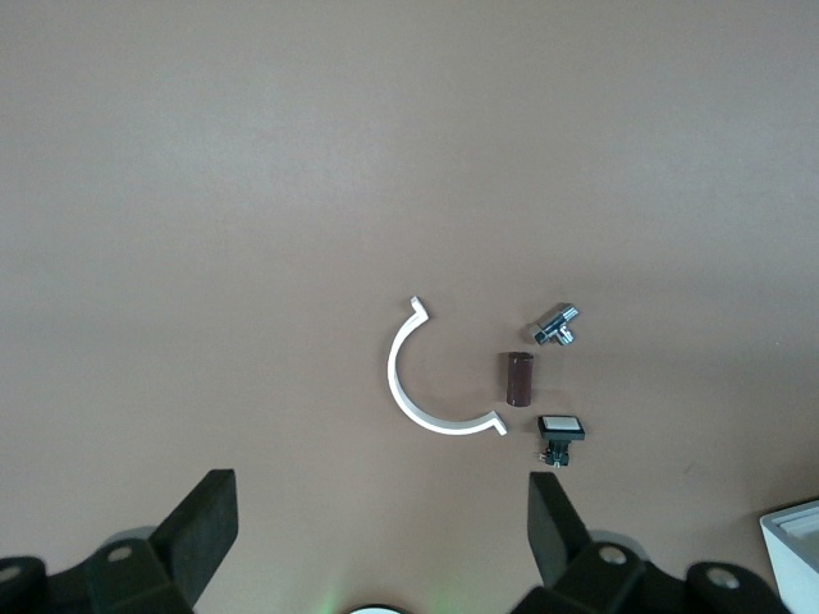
Question: Tell me the gap between the fingertips and the white curved bracket. (Unit: cm)
Answer: I'd put it at 44.4 cm.

